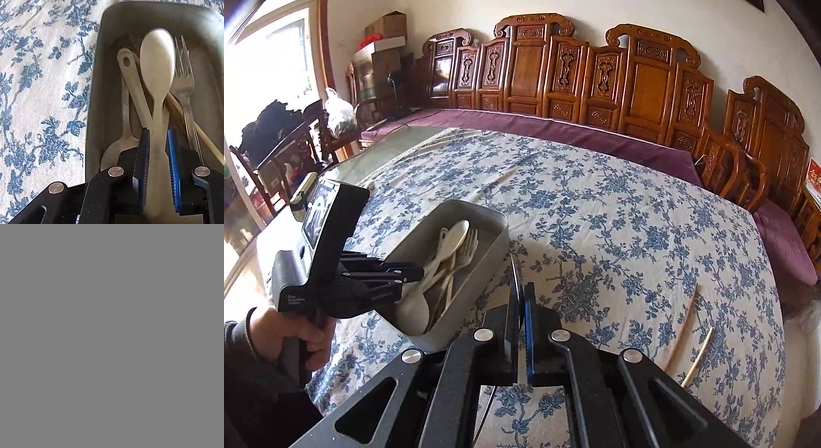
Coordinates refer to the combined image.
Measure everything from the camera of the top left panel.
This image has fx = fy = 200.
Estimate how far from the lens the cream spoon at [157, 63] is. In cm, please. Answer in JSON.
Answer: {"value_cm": 15.6}
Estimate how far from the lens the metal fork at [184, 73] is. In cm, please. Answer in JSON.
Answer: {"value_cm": 17.2}
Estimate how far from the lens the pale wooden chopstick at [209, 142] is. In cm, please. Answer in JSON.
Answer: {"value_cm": 14.3}
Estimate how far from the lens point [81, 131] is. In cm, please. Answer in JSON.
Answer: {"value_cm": 17.6}
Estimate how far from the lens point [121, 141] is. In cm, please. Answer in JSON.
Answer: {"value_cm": 16.6}
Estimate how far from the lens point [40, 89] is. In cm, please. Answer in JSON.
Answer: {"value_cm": 19.8}
